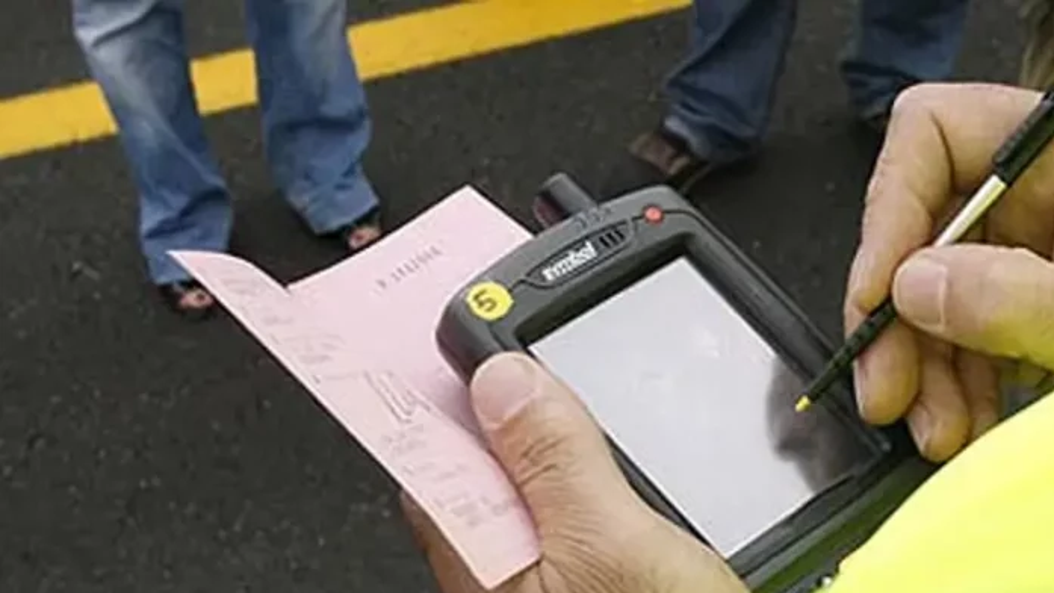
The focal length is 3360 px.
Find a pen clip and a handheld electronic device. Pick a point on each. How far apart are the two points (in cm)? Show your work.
Pen clip: pixel (1042, 121), depth: about 94.8 cm
Handheld electronic device: pixel (693, 383), depth: about 93.9 cm
Gap in the image plane: about 12.3 cm
Depth gap = 94.8 - 93.9 = 0.9 cm
Straight-line distance = sqrt(gap in the image plane^2 + depth gap^2) = sqrt(12.3^2 + 0.9^2) = 12.3 cm
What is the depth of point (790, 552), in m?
0.890
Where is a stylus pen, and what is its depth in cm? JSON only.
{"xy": [971, 209], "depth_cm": 94.2}
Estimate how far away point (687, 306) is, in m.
0.951
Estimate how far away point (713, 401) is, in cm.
93.5
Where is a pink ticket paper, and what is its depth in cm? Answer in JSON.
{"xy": [398, 365], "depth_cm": 89.7}
